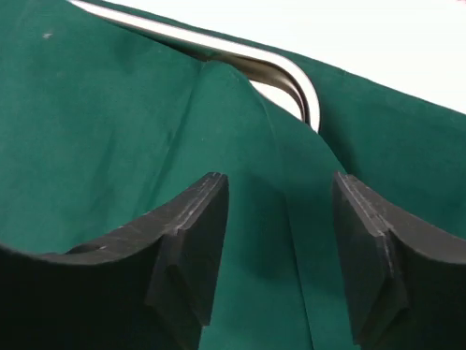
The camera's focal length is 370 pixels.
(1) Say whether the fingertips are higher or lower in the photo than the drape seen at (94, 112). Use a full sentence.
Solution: The fingertips are lower in the photo.
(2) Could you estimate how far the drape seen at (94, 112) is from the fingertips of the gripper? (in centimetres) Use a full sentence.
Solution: The drape seen at (94, 112) sits 10.5 cm from the gripper's fingertips.
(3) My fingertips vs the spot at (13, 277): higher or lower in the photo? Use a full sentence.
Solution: The fingertips are higher in the photo.
